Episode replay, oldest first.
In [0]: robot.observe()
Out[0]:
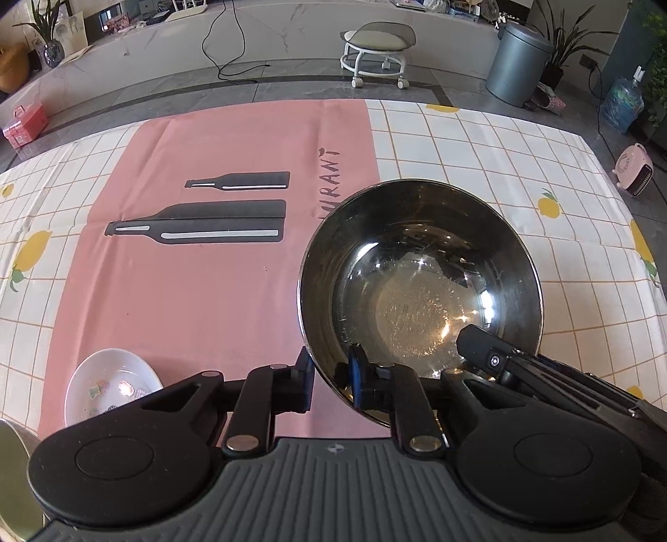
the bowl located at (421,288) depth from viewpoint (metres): 0.19
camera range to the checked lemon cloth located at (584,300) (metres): 0.23
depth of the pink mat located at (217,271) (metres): 0.23
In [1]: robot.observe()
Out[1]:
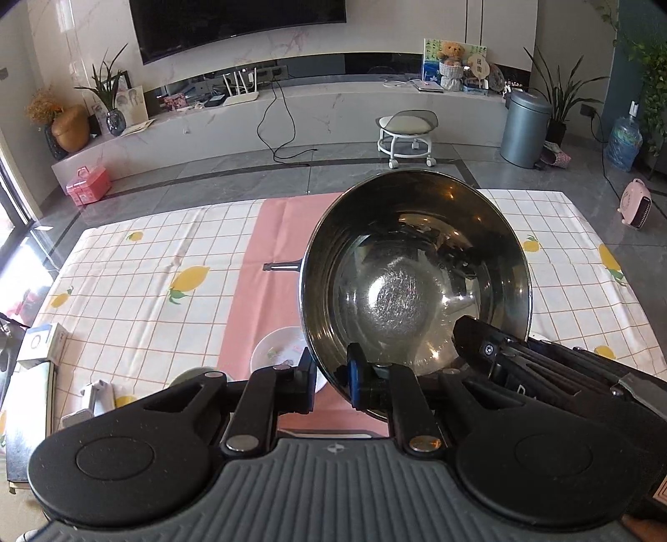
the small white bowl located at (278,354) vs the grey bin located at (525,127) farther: grey bin
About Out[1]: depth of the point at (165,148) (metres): 1.57
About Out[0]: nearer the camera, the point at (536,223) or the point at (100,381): point at (100,381)
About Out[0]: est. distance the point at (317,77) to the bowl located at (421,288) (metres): 1.28
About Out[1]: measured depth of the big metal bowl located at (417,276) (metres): 0.18
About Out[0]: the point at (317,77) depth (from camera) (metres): 1.13
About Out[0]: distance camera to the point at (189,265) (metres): 0.23
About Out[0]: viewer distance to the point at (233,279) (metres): 0.23
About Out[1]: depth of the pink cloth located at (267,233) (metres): 0.52
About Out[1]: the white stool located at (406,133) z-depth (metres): 1.32
